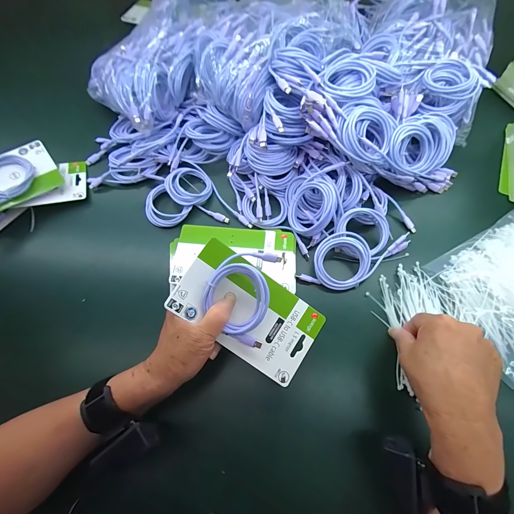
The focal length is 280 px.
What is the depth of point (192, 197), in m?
0.468
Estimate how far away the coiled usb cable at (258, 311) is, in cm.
33.6
